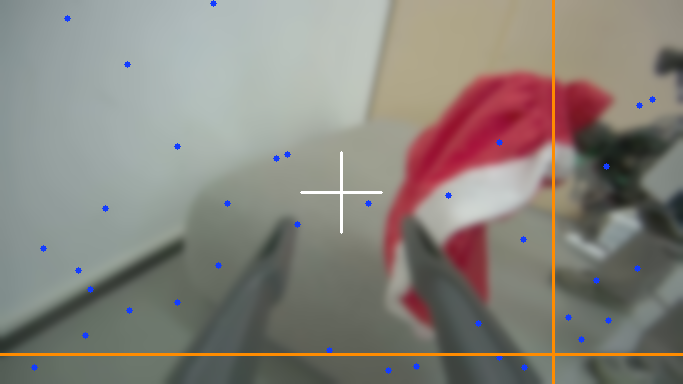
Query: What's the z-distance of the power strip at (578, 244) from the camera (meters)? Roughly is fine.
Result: Approximately 1.13 m.
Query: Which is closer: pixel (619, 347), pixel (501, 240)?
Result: Pixel (619, 347).
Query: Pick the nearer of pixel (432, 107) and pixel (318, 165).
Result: Pixel (318, 165).
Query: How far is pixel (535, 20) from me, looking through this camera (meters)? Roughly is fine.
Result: Approximately 1.10 m.
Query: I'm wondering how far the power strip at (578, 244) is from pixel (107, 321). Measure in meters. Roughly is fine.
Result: Approximately 1.69 m.
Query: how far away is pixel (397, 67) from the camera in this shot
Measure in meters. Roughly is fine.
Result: Approximately 1.41 m.
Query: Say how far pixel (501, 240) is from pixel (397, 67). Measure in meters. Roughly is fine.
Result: Approximately 1.03 m.
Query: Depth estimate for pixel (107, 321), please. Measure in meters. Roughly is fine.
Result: Approximately 0.54 m.
